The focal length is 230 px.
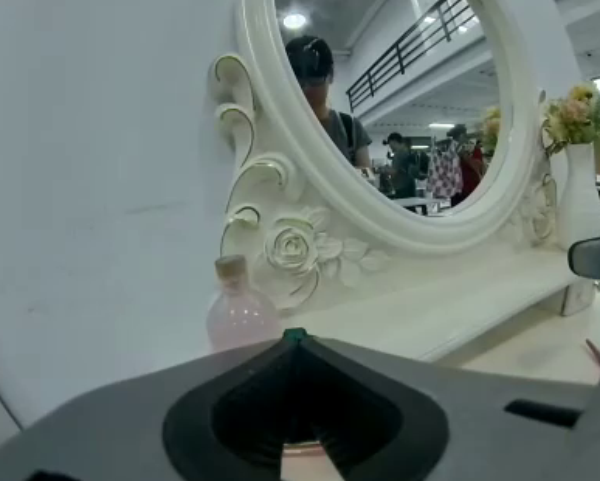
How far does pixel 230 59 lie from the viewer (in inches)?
8.27

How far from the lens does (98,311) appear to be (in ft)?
0.944

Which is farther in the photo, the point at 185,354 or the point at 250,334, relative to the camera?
the point at 185,354

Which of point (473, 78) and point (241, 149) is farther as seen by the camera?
point (473, 78)

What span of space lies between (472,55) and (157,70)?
4440 mm

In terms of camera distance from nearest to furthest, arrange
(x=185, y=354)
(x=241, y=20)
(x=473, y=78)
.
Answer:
(x=241, y=20) < (x=185, y=354) < (x=473, y=78)

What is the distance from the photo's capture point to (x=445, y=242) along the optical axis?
30.6cm

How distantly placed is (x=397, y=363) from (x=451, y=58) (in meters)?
4.769

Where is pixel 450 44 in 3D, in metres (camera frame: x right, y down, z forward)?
(2.492, -3.134, 2.701)

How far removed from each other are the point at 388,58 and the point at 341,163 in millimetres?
5620

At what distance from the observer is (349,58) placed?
5.040m

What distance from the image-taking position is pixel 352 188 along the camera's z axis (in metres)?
0.264

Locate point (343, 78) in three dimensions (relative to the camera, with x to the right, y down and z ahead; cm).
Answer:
(120.4, -433.8, 542.8)

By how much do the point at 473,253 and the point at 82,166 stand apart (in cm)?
61.2

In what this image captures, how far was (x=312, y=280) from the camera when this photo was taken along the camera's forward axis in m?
0.285

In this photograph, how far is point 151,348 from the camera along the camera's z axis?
30.7 cm

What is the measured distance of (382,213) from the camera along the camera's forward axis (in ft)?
0.909

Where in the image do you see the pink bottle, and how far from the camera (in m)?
(242, 312), 0.217 m
